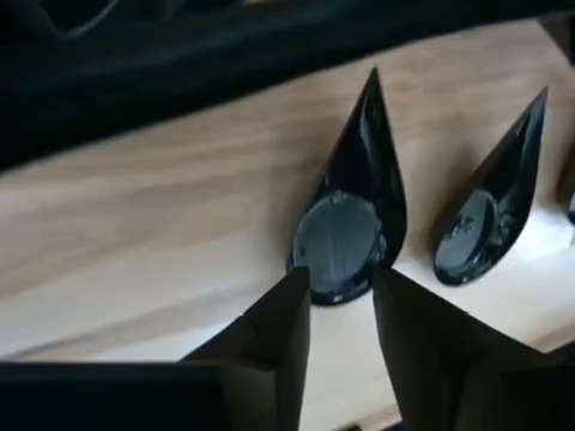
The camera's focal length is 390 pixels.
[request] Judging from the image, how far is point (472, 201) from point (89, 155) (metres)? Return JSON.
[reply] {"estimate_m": 0.142}
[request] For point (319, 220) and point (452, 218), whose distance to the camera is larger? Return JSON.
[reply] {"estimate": "point (452, 218)"}
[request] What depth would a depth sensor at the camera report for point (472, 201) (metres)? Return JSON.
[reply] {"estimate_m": 0.158}
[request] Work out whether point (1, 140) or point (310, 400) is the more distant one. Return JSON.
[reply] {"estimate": "point (310, 400)"}
